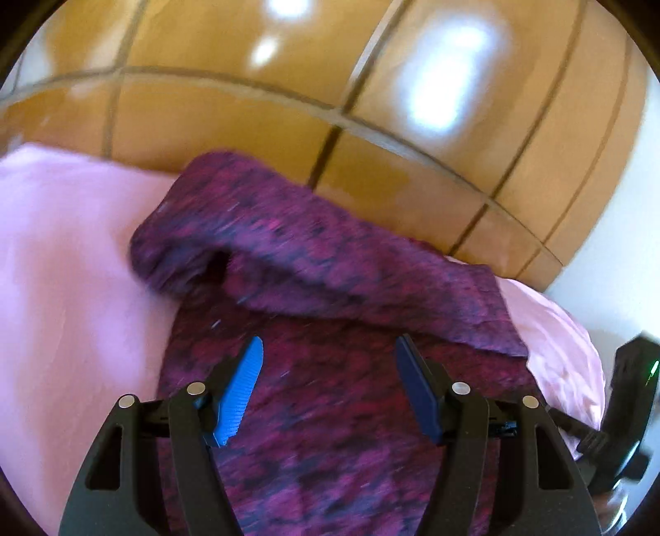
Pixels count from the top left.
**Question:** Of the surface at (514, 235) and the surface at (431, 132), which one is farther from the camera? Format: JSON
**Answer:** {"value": "surface at (514, 235)"}

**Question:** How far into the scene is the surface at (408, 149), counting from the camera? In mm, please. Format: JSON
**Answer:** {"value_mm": 392}

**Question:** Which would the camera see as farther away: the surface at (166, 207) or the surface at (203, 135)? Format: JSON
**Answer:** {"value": "surface at (203, 135)"}

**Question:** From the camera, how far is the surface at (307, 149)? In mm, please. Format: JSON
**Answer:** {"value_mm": 377}

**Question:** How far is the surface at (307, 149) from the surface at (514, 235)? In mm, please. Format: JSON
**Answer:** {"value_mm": 589}

